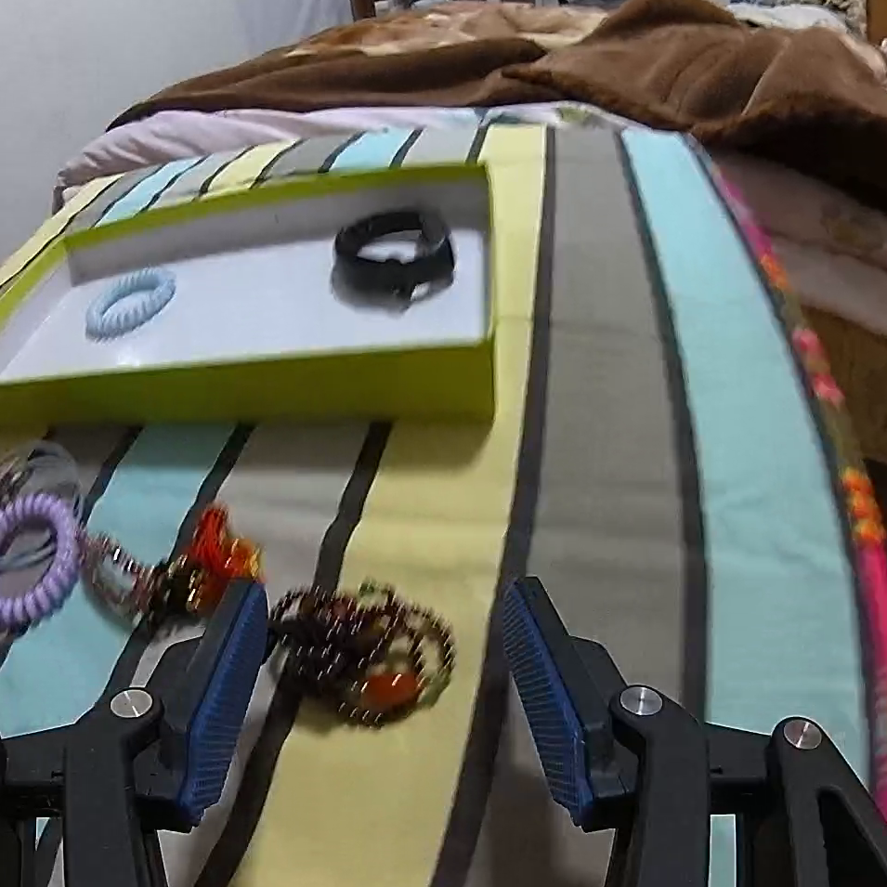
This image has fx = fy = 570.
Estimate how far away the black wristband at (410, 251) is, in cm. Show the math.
True size ≈ 5.1 cm
Edges: (339, 269), (451, 241)
Size in pixels = √((451 − 339)² + (269 − 241)²) = 115 px
Depth = focal length × true size / size in pixels = 570 × 5.1 / 115 = 25.3 cm
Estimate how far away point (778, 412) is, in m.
0.161
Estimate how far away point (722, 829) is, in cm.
9.2
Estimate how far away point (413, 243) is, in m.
0.275
